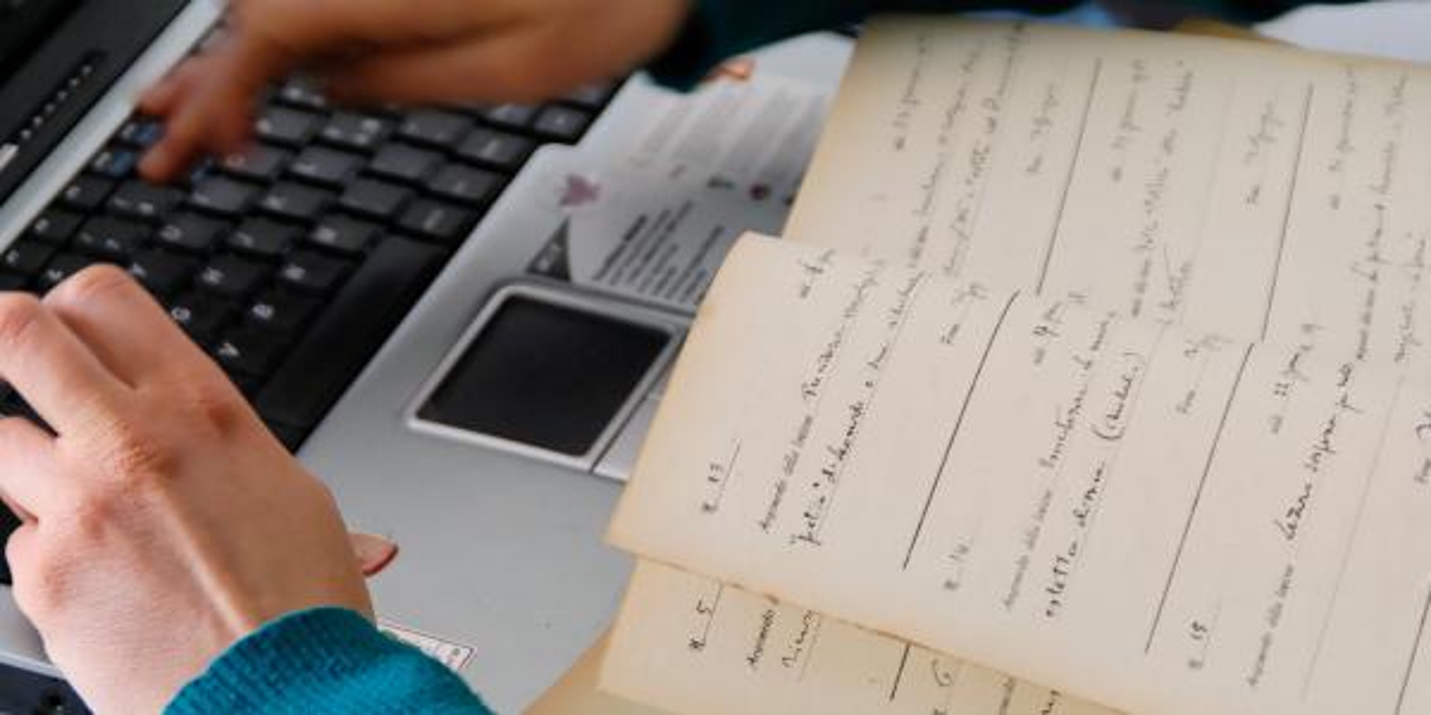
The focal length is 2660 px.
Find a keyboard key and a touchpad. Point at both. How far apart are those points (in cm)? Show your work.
Keyboard key: at (347, 334), depth ≈ 87.0 cm
Touchpad: at (544, 375), depth ≈ 86.2 cm
Offset across the image ≈ 6.7 cm
Depth offset = 87.0 - 86.2 = 0.8 cm
Straight-line distance = √(offset across the image² + depth offset²) = √(6.7² + 0.8²) = 6.7 cm
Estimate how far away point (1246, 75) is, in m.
0.846
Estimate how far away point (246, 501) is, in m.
0.768
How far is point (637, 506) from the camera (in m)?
0.725
